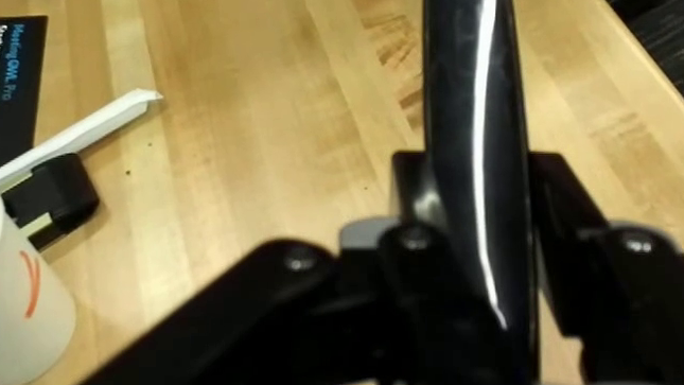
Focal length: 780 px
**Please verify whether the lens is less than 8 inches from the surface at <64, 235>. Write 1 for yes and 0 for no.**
0

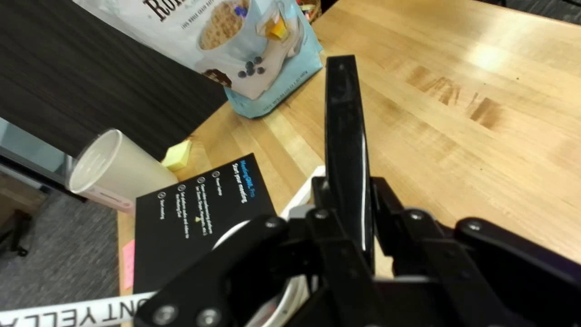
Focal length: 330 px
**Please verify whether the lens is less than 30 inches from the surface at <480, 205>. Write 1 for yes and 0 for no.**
1

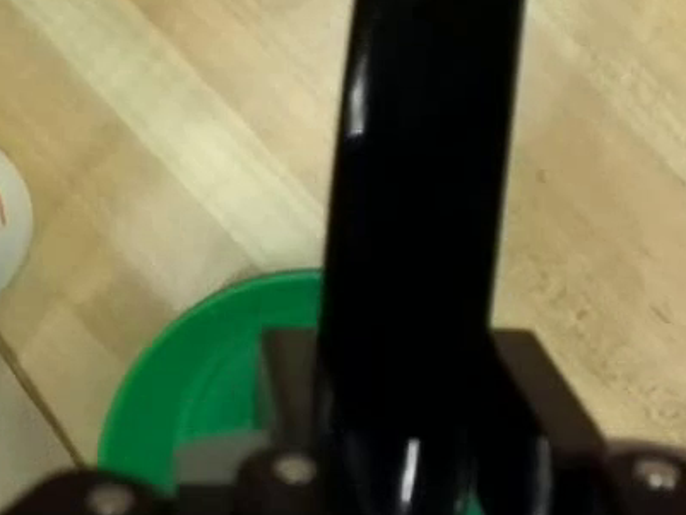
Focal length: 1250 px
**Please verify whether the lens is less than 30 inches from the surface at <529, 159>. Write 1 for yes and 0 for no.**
1

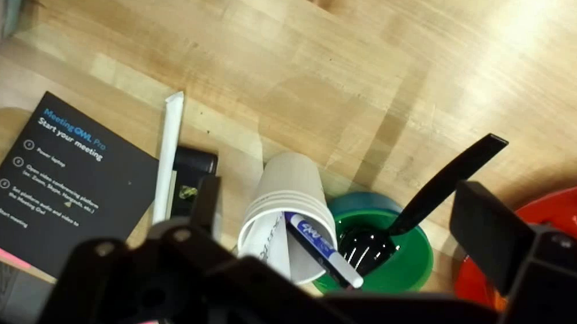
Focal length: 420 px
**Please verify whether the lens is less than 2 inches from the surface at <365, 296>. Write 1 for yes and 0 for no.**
0

